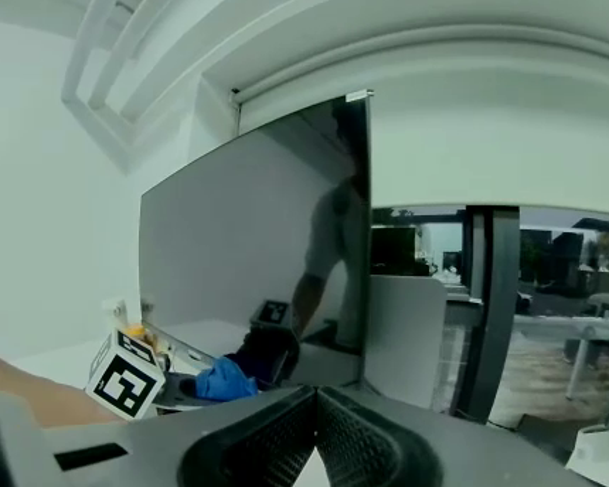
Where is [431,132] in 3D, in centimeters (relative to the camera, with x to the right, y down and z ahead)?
(34.0, -31.9, 52.0)

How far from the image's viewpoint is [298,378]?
23.8cm

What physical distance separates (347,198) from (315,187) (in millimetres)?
41

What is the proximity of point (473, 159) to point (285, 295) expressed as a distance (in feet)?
1.906

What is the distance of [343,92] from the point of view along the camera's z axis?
2.182 feet

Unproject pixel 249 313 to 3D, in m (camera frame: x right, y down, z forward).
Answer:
(-0.077, 0.096, 0.283)

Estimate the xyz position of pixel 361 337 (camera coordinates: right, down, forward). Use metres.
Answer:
(0.060, 0.096, 0.202)

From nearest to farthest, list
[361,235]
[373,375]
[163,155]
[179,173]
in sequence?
[361,235]
[373,375]
[179,173]
[163,155]

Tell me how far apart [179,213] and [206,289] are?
0.171 metres

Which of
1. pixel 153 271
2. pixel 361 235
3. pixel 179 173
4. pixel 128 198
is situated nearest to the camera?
pixel 361 235

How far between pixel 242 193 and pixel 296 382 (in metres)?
0.268

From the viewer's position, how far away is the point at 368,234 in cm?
20.7

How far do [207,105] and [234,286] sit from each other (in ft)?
2.837

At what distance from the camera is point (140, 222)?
52.7 centimetres

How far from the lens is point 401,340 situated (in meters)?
0.265

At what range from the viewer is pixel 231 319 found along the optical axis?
11.92 inches

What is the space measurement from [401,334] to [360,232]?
169 millimetres

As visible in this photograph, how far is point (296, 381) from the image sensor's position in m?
0.239

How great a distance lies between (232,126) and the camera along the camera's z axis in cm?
91.9

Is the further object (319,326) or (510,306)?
(510,306)

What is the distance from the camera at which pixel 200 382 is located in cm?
24.5

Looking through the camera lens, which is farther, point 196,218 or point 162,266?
point 162,266
